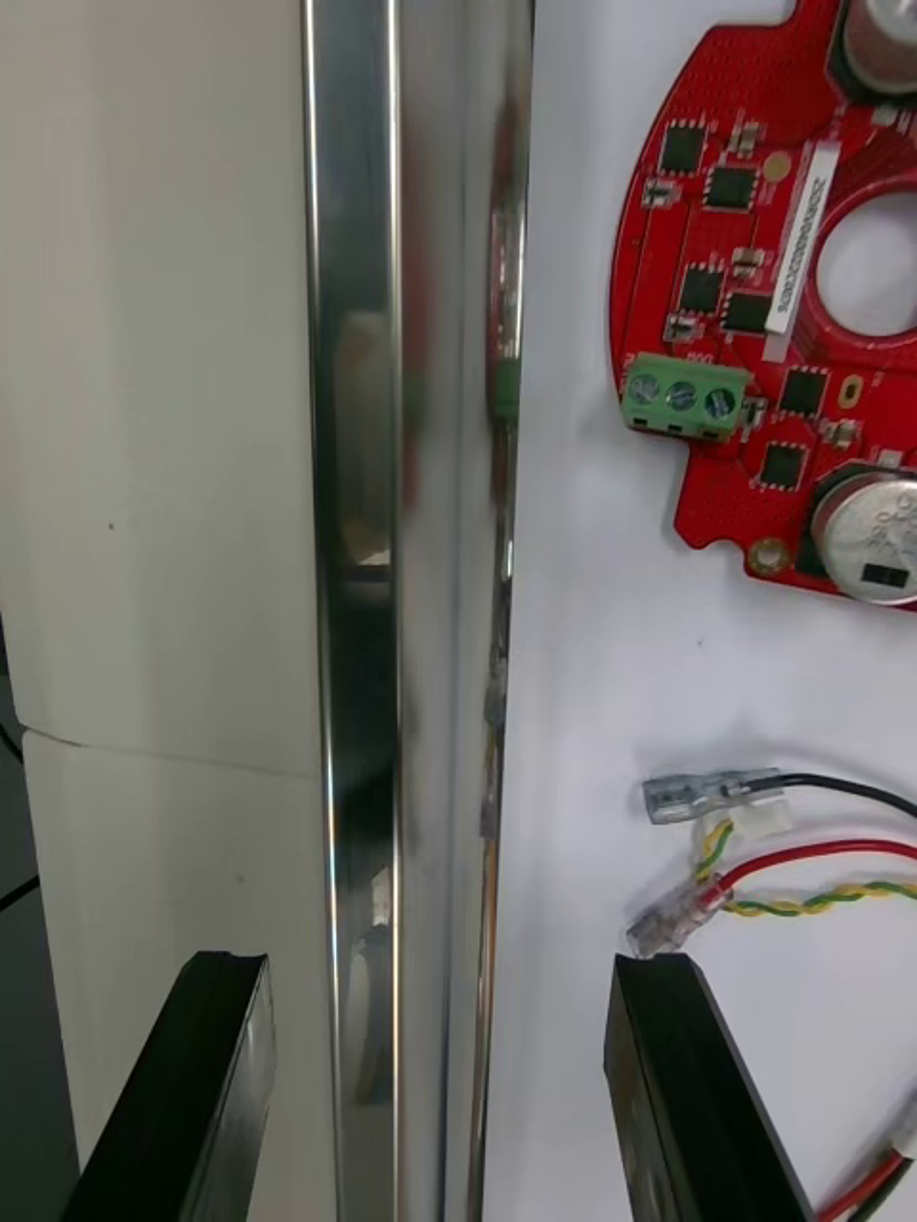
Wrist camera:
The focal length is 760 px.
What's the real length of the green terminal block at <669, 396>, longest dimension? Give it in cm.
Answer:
roughly 1.5 centimetres
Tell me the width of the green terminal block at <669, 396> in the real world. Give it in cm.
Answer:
roughly 1.0 centimetres
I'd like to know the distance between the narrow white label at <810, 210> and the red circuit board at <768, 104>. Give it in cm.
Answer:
roughly 1.5 centimetres
